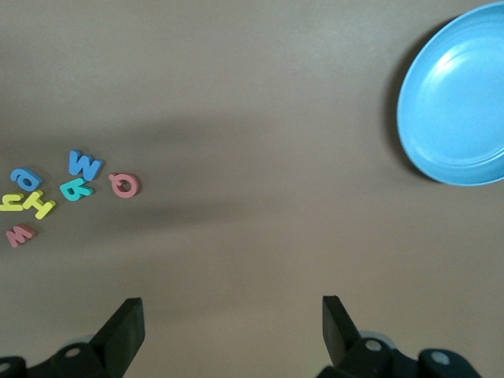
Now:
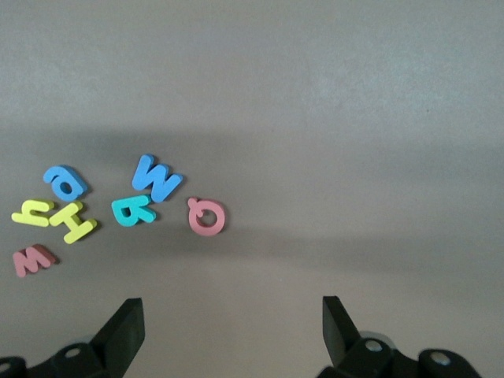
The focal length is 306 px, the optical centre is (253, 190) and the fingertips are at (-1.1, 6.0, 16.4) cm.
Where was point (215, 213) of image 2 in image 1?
[129, 181]
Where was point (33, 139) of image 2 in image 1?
out of view
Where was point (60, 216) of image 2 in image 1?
[29, 202]
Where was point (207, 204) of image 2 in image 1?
[122, 176]
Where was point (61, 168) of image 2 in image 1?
[20, 170]
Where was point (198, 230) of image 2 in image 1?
[121, 194]
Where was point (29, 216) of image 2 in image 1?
[9, 205]
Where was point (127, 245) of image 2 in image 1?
[78, 213]
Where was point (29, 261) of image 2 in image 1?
[17, 235]
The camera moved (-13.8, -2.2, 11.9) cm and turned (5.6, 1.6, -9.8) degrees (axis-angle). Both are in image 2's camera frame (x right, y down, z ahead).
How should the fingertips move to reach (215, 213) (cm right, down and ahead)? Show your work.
Match in image 1: (129, 181)
Lens distortion: small
Without the rotation = (129, 181) rotated by (-5.6, -1.6, 9.8) degrees = (120, 189)
Shift in x = 120 − 215 = -95 px
Pixels from centre = 120 − 253 = -133 px
Depth = (focal length × move right − pixels from centre × move ahead) / shift = (306 × (-13.8) − (-133) × 11.9) / (-95) = (-4222.8 − (-1582.7)) / (-95) = -2640.1 / (-95) = 27.8 cm
Right of the camera = (x − centre x) × depth / focal length = (215 − 253) × 27.8 / 306 = -3.5 cm
Down from the camera = (y − centre y) × depth / focal length = (213 − 190) × 27.8 / 306 = 2.1 cm
From the fingertips = (right, down, depth) − fingertips = (-3.5, 2.1, 27.8) − (-1.1, 6.0, 16.4) = (-2.4, -3.9, 11.4) cm
Between the fingers? no
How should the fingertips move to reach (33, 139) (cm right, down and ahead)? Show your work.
Match in image 1: out of view, so can't triangulate
Estimated depth ≈ 26.4 cm
Right of the camera ≈ -19.3 cm
Down from the camera ≈ -4.4 cm
From the fingertips = (right, down, depth) − fingertips = (-19.3, -4.4, 26.4) − (-1.1, 6.0, 16.4) = (-18.2, -10.4, 10.0) cm
Between the fingers? no
